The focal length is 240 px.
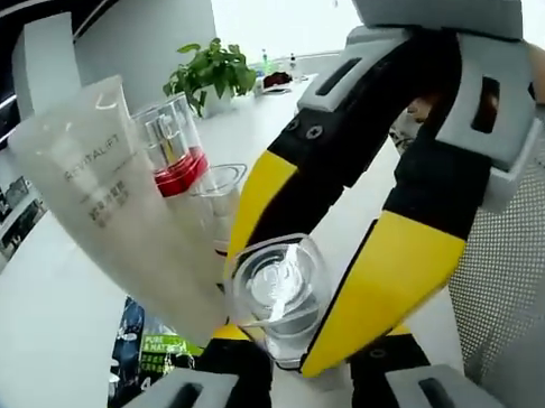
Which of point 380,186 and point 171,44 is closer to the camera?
point 380,186

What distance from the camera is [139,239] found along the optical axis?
0.089m

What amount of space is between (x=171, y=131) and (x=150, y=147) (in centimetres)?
1.4

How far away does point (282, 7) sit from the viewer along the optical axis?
5.717ft

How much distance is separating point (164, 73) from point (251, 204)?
2.933 meters

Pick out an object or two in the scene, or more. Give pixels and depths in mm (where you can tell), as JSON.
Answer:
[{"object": "white table", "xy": [45, 286]}, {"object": "potted plant", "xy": [211, 75], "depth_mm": 781}, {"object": "small clear bottle", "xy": [277, 297]}]

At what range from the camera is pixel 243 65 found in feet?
2.785

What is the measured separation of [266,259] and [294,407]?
122 mm

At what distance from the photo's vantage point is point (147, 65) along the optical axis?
86.19 inches

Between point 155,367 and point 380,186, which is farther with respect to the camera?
point 380,186

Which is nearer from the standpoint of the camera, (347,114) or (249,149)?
(347,114)

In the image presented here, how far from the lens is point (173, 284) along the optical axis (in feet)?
0.337

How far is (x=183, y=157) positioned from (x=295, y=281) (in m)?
0.093

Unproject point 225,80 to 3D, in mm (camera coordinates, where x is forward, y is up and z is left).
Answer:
(823, 477, 195)

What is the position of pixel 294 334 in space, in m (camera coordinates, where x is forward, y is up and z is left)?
(0.067, -0.041, -0.006)

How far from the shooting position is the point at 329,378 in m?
0.124

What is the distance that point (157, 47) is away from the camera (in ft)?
6.775

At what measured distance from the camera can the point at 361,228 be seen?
0.756ft
